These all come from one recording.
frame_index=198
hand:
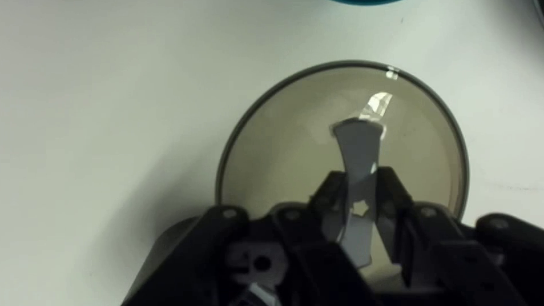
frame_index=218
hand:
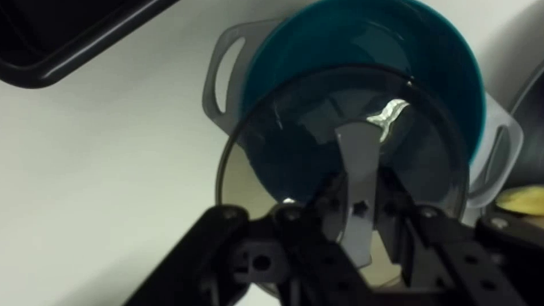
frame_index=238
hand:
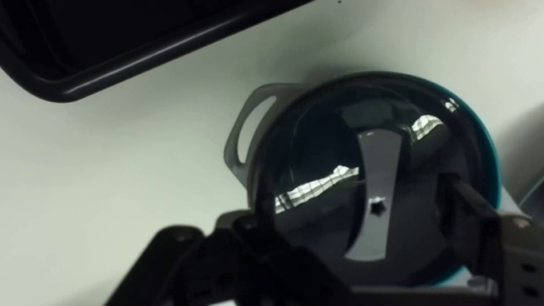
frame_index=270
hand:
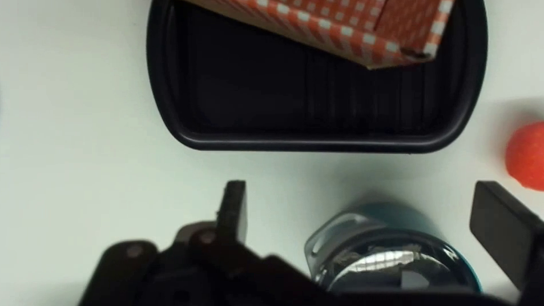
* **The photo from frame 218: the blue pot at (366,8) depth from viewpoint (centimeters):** 20
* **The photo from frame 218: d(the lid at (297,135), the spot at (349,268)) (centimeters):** 9
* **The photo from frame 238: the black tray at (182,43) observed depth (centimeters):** 24
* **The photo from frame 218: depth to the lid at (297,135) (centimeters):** 18
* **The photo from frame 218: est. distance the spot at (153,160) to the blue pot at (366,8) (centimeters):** 18
